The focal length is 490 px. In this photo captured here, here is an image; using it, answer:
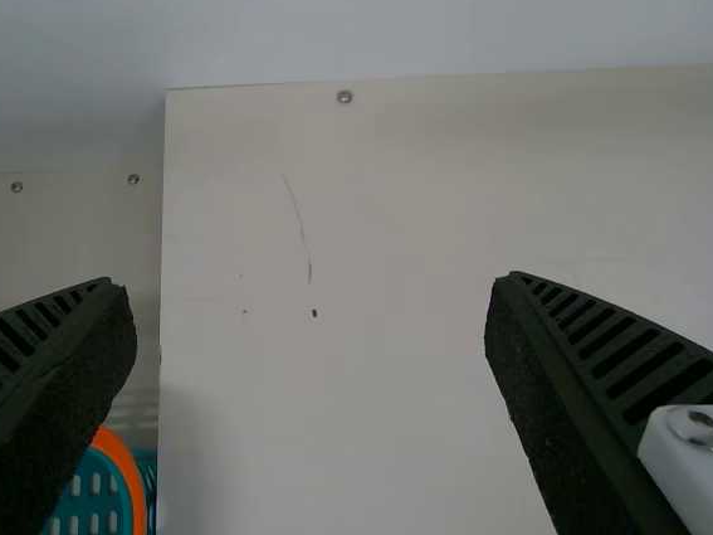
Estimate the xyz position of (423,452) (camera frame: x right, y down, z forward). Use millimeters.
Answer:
(52, 145, 392)

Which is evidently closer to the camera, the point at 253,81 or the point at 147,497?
the point at 147,497

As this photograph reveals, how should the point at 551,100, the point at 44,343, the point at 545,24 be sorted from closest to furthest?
1. the point at 44,343
2. the point at 545,24
3. the point at 551,100

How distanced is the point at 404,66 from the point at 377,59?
2.8cm

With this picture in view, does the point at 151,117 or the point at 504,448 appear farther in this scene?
the point at 151,117

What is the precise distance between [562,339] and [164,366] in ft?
1.212

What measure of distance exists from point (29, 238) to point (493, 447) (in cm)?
55.3

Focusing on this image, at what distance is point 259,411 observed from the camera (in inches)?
15.46

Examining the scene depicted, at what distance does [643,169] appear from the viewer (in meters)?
0.469

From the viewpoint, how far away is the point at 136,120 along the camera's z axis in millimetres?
505

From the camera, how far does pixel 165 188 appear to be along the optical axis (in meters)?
0.439

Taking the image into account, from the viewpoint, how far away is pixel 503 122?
0.475 meters

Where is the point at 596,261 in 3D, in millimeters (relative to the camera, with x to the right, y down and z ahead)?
(215, -6, 442)

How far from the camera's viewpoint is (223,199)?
1.438 feet

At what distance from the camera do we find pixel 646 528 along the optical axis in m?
0.061

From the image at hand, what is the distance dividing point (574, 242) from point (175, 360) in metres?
0.361

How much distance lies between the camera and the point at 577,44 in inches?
17.63
